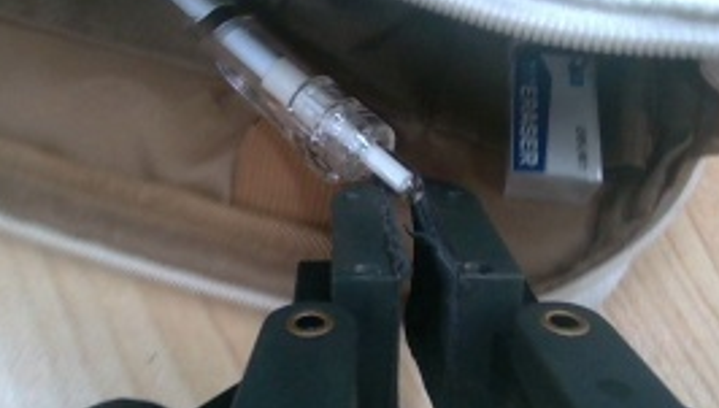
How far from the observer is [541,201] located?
0.13 meters

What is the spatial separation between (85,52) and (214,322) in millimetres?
78

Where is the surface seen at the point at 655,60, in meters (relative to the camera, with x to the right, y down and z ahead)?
(0.066, -0.032, 0.131)

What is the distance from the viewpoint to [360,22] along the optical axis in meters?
0.15

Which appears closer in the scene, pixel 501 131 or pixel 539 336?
pixel 539 336

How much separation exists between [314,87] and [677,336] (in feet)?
0.30

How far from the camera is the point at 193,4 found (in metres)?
0.12

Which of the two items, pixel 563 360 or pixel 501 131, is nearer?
pixel 563 360

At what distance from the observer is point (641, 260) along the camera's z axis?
5.22 inches

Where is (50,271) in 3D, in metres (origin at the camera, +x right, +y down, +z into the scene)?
(-0.070, 0.015, 0.132)

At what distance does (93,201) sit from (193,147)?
0.084 feet

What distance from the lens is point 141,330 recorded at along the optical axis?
12.7cm

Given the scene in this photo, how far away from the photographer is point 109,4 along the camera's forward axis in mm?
152

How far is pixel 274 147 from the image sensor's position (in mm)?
132

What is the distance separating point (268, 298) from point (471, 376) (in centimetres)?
6.5

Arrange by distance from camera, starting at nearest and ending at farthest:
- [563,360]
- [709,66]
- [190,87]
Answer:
[563,360] → [709,66] → [190,87]

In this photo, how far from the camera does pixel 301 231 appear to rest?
128mm

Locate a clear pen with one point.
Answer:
(277, 87)
